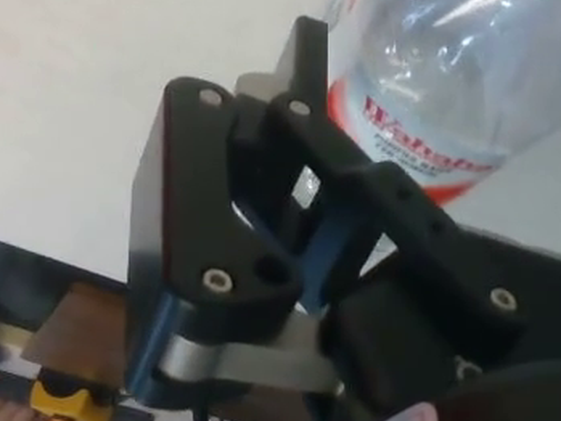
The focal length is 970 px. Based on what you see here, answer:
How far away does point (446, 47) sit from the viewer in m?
0.227

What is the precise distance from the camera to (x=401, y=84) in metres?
0.233

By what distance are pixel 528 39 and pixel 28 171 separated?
34.3 cm

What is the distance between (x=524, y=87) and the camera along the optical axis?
0.232 m

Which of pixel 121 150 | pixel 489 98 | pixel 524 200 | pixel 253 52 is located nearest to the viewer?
pixel 489 98

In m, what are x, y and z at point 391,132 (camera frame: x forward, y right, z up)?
(0.246, 0.028, 0.020)

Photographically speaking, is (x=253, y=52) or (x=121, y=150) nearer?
(x=253, y=52)

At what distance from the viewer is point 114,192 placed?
507 millimetres

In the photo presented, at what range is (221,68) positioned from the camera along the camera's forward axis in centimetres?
36.6

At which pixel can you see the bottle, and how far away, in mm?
(483, 4), 221 mm

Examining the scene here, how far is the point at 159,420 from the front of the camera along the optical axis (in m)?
1.518

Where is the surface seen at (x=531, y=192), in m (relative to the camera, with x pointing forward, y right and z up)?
(0.391, 0.102, 0.008)

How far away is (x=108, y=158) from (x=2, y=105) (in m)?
0.053

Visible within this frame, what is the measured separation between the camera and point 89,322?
0.929 meters

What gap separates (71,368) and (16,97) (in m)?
0.784

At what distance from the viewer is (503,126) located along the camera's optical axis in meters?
0.237

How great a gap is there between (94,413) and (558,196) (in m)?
1.012

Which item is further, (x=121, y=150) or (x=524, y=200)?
(x=121, y=150)
